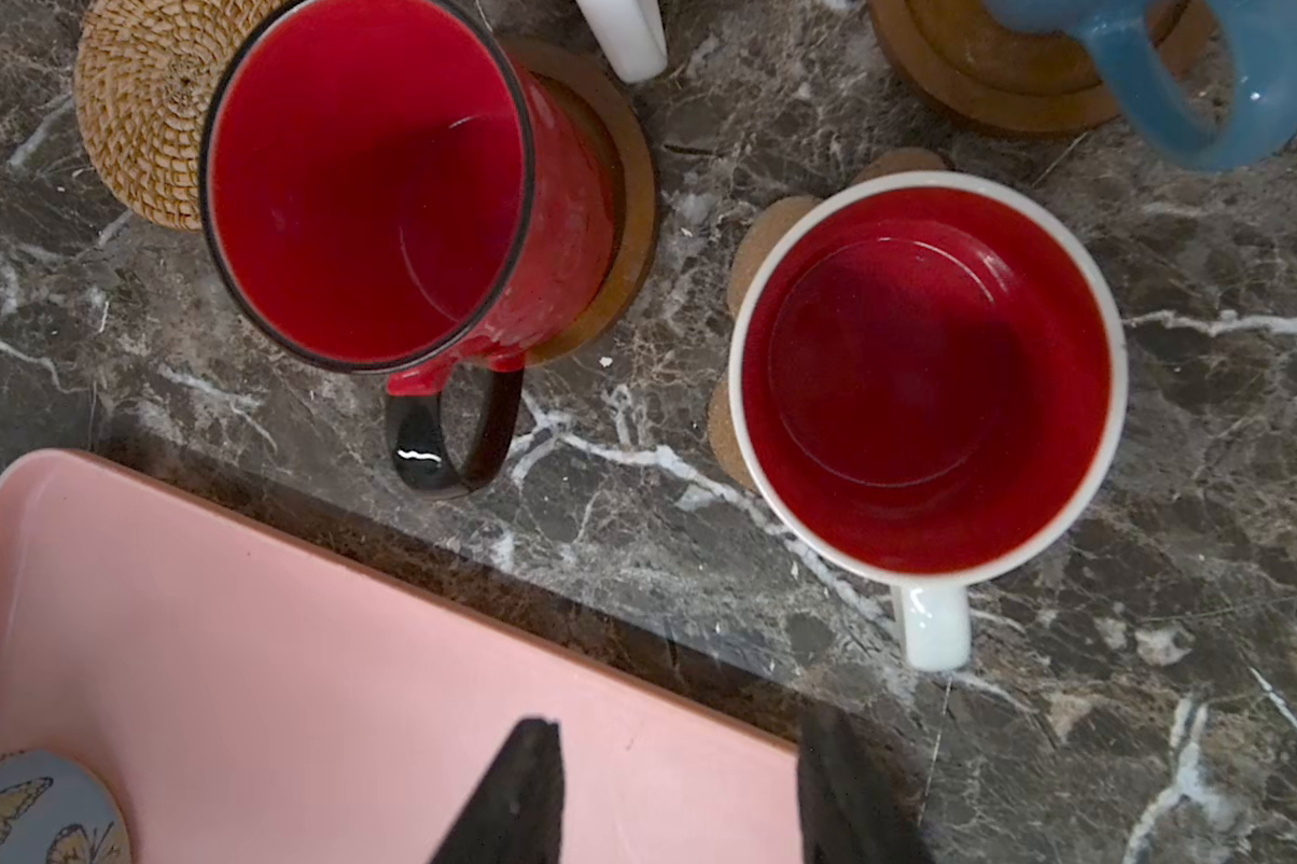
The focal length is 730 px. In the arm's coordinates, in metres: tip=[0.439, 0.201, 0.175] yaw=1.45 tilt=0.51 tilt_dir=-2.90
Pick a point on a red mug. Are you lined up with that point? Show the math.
Red mug: at (405, 187)
Going straight down, the gripper lands at: (762, 500)
Offset right in the image ≈ -0.122 m
Offset up in the image ≈ 0.102 m
Image right, in the arm's axes = (cos(yaw), sin(yaw)) = (cos(1.45), sin(1.45)) = (0.121, 0.993)
Image up, in the arm's axes = (-sin(yaw), cos(yaw)) = (-0.993, 0.121)
Move = offset right × image right + offset up × image up = -0.122 × (0.121, 0.993) + 0.102 × (-0.993, 0.121) = (-0.116, -0.109) m
New position = tip + move = (0.439, 0.201) + (-0.116, -0.109) = (0.323, 0.092) m
Length of the move = √((-0.116)² + (-0.109)²) = 0.159 m
Lined up (within 0.02 m)? 0.159 ≥ 0.02, so no
